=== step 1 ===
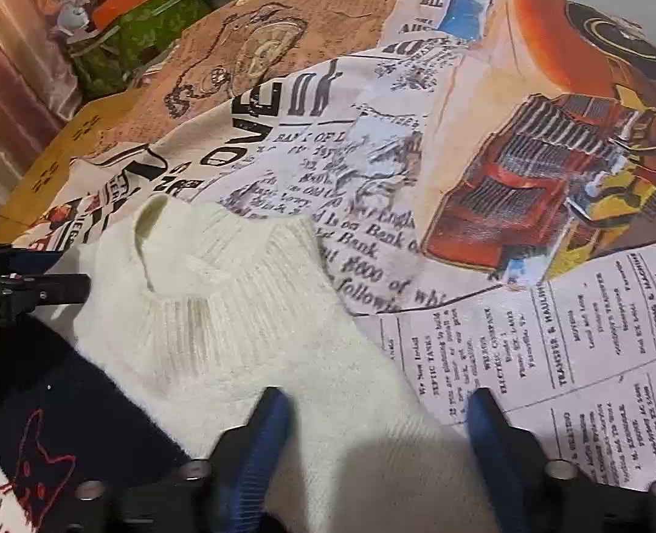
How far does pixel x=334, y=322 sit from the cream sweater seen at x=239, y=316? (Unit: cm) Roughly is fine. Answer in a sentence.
My estimate is 4 centimetres.
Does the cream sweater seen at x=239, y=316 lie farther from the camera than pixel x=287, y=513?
Yep
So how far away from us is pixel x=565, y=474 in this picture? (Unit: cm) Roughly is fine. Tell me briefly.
Roughly 6 centimetres.
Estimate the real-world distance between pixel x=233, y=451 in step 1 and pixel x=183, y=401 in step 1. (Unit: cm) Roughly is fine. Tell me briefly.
roughly 6 centimetres
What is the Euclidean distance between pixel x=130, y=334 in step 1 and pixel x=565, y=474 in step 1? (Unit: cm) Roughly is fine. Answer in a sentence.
I get 18 centimetres.
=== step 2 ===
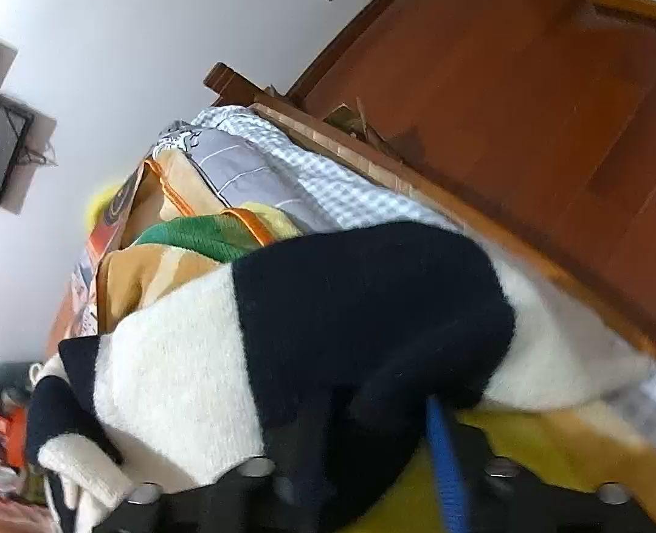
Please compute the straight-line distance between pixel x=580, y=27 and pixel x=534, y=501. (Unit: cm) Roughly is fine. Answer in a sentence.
I'd say 102 centimetres.
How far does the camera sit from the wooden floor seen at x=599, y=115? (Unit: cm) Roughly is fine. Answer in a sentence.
Its depth is about 54 centimetres.
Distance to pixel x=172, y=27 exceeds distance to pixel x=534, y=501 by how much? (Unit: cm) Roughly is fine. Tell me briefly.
Around 105 centimetres deeper.
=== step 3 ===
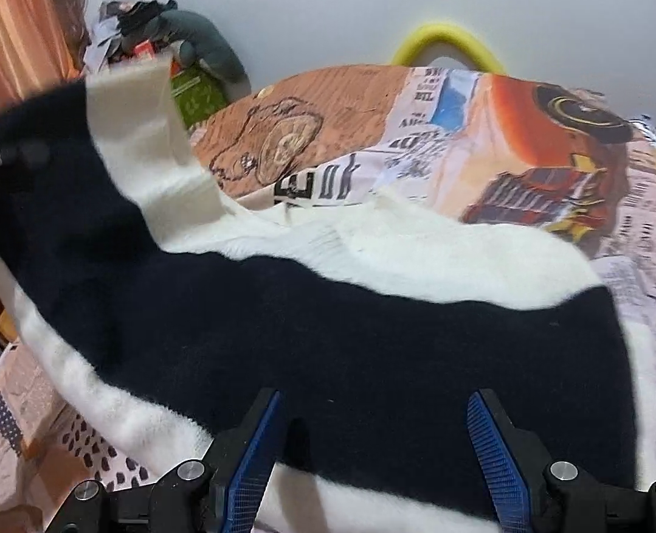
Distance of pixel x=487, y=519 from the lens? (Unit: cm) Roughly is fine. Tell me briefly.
Around 9 centimetres.
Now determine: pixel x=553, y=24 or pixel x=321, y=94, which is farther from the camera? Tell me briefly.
Pixel x=553, y=24.
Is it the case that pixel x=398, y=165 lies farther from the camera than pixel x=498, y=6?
Nope
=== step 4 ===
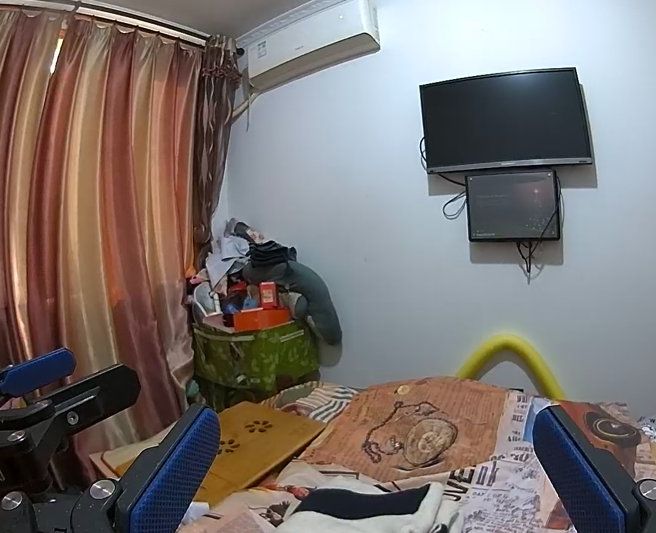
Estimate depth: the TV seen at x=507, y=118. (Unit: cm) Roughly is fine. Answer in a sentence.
The depth is 138 centimetres.
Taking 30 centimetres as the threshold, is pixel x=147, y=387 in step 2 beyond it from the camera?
Nope
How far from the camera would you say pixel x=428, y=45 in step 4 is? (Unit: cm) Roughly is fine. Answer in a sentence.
It's 162 centimetres away.
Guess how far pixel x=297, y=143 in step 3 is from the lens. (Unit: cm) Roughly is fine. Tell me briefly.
About 53 centimetres.
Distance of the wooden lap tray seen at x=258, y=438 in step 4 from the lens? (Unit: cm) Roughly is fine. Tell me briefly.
Approximately 91 centimetres.
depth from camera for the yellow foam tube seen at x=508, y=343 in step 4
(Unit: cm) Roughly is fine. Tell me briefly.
Roughly 147 centimetres.
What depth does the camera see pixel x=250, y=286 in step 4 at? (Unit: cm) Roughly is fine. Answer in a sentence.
Pixel x=250, y=286 in step 4 sits about 195 centimetres away.
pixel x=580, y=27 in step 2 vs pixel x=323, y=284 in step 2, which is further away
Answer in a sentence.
Pixel x=580, y=27 in step 2, it's more distant.
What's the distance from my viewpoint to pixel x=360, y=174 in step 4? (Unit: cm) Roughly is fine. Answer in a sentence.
It's 187 centimetres away.
